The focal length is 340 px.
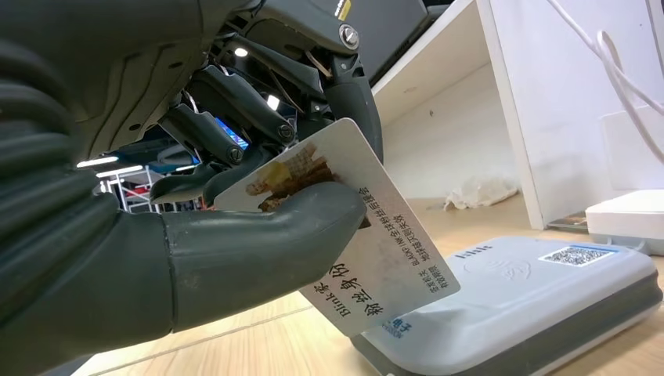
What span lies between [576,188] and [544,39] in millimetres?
141

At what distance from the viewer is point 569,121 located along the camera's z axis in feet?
1.02

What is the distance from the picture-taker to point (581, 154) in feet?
1.03

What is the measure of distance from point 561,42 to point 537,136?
0.09 meters

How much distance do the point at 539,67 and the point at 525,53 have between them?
2.0 cm

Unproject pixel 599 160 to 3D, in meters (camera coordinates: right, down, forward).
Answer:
(0.253, -0.029, 0.317)

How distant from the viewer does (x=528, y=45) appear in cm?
30.6

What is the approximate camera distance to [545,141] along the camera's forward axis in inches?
12.05

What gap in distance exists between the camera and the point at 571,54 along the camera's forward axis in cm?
31.5

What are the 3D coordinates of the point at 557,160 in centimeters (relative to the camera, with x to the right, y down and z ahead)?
(20.7, -2.8, 30.8)

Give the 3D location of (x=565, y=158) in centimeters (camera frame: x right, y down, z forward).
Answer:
(21.5, -3.0, 30.9)

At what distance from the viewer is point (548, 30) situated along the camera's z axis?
310mm

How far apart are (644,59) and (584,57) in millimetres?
72

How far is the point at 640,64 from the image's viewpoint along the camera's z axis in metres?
0.33

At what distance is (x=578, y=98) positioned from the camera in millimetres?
314

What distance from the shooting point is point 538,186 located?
30.4cm
